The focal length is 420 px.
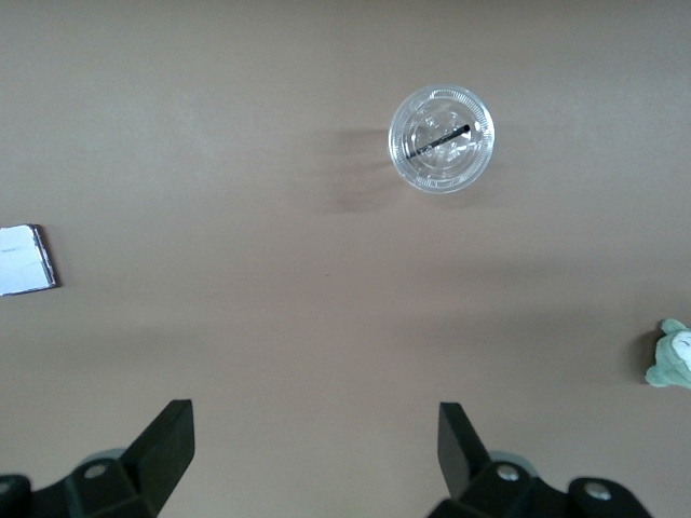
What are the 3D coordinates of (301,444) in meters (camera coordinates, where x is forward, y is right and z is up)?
(0.603, -0.067, -0.266)

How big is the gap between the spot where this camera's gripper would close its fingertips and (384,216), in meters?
0.398

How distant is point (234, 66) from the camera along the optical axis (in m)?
0.507

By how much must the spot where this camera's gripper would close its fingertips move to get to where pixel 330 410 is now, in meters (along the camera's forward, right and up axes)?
(0.429, -0.014, -0.154)

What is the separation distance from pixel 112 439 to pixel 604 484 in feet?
2.239

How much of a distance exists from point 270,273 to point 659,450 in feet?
2.011

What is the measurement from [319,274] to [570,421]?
16.43 inches

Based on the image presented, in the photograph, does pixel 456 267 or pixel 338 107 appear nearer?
pixel 338 107

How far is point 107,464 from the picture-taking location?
4.29 inches

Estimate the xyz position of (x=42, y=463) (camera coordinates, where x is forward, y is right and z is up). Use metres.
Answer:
(0.613, -0.452, -0.301)

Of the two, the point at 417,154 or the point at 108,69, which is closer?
the point at 417,154

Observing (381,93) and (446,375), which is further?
(446,375)

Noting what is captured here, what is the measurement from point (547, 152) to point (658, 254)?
204 mm

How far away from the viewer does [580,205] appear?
535 millimetres

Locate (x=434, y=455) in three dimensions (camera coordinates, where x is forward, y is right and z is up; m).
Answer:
(0.606, 0.126, -0.285)

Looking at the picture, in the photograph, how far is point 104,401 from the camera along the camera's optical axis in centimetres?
59.3

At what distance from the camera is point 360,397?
0.589 metres

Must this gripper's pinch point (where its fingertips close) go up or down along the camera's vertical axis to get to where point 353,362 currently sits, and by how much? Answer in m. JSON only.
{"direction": "down", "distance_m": 0.081}

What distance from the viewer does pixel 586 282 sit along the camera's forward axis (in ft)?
1.819

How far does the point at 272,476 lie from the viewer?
61.5 cm

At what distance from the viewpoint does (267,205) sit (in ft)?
1.766

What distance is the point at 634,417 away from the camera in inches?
23.28

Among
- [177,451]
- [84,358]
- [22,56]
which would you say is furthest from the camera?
[84,358]

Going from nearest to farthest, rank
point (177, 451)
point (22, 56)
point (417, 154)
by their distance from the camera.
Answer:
1. point (177, 451)
2. point (417, 154)
3. point (22, 56)

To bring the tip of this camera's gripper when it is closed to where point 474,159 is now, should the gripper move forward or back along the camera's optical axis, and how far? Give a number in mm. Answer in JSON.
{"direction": "forward", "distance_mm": 223}

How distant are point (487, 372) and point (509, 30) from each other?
1.445 ft

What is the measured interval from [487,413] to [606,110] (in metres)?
0.430
